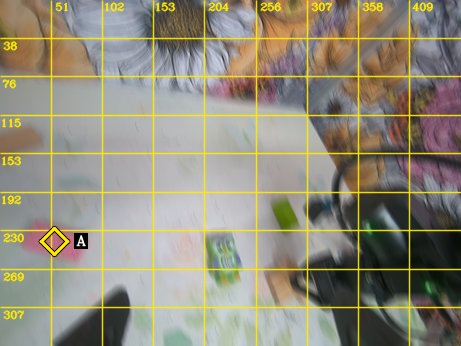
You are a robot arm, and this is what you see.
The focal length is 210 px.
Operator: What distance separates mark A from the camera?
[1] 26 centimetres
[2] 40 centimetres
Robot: 1
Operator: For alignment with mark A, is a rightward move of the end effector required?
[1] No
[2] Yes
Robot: 1
